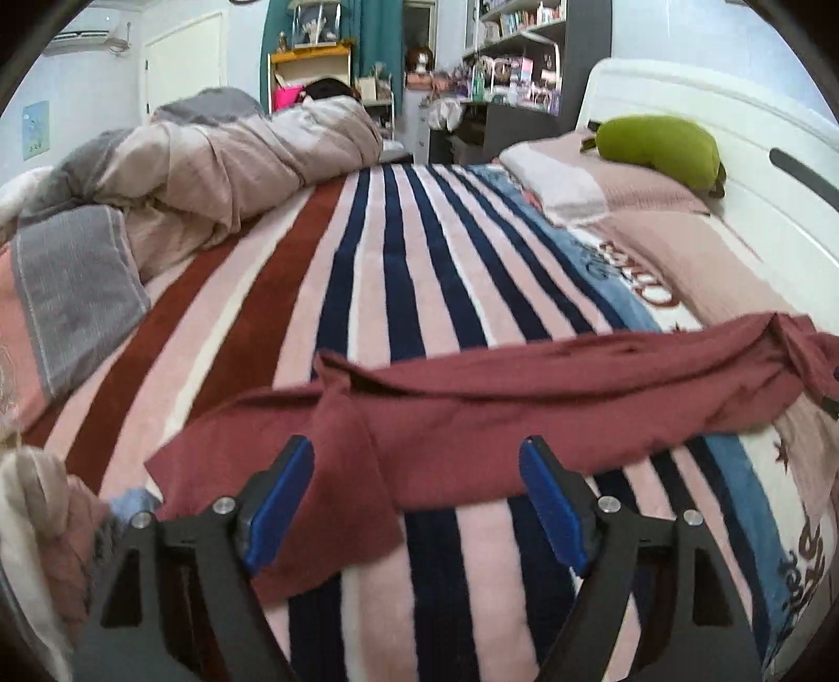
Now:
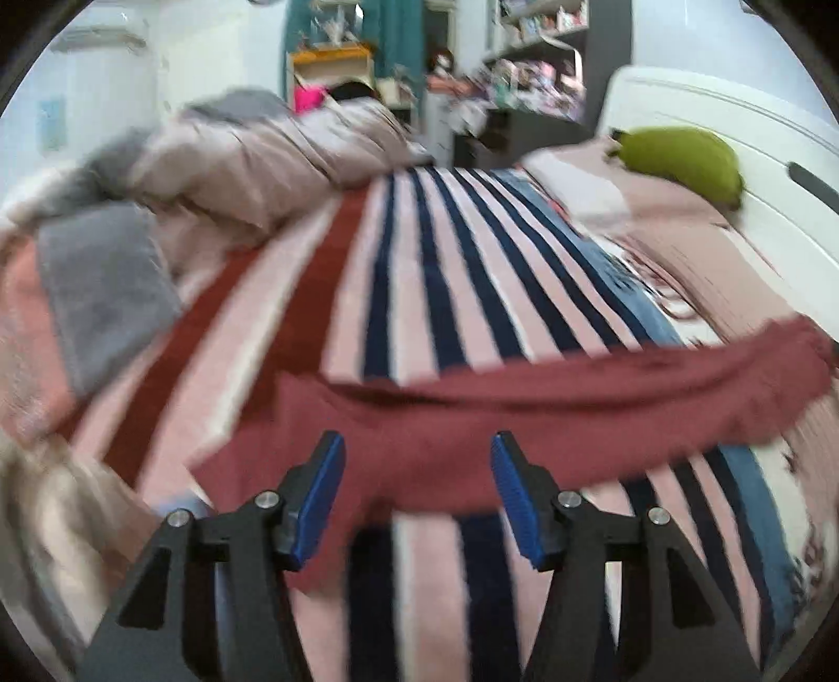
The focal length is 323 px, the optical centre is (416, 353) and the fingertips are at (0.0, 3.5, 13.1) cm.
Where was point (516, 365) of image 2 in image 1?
[477, 353]
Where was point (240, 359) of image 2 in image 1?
[201, 355]
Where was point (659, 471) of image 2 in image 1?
[635, 462]
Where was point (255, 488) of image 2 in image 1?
[213, 491]
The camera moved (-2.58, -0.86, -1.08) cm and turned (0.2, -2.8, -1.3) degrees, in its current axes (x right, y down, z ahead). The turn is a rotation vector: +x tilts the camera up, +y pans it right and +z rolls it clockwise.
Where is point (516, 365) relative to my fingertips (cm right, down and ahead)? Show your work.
Same point in image 1: (477, 353)
Lens distortion: too large to triangulate
Depth: about 29.2 cm
Right of the camera: about 9.4 cm
Down from the camera: about 1.1 cm
Offset = (right, down, depth) - fingertips = (9.4, 1.1, 29.2) - (0.0, 3.5, 13.1) = (9.4, -2.4, 16.1) cm
Would the fingertips close on that exact spot? no
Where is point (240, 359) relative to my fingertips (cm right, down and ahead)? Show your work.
Same point in image 1: (201, 355)
Lens distortion: too large to triangulate
Depth: about 29.8 cm
Right of the camera: about -18.1 cm
Down from the camera: about 0.6 cm
Offset = (right, down, depth) - fingertips = (-18.1, 0.6, 29.8) - (0.0, 3.5, 13.1) = (-18.1, -2.9, 16.7) cm
Would the fingertips close on that exact spot? no
